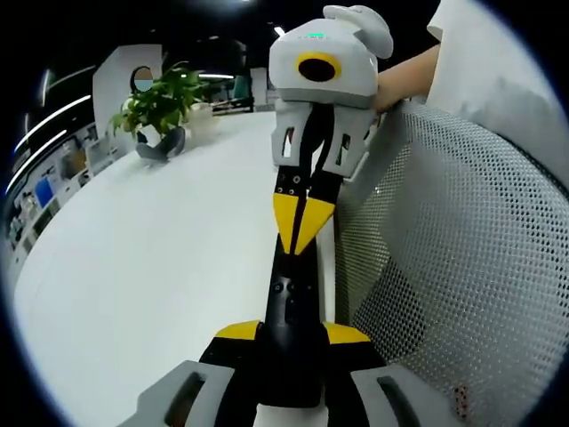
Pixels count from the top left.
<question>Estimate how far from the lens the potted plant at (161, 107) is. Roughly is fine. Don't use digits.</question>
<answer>Thirty-eight centimetres.</answer>
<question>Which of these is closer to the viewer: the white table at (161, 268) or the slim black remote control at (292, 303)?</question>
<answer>The slim black remote control.</answer>
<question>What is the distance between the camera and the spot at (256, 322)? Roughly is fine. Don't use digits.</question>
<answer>Ten centimetres.</answer>
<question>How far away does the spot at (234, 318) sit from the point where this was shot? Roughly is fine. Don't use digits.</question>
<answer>Thirteen centimetres.</answer>
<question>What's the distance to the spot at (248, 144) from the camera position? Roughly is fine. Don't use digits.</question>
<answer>Forty-eight centimetres.</answer>
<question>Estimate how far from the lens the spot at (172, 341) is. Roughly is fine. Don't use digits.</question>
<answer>Eleven centimetres.</answer>
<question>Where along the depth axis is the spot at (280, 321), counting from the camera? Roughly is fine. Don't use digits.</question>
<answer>Eleven centimetres.</answer>
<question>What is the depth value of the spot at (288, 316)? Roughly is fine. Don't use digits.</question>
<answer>Eleven centimetres.</answer>
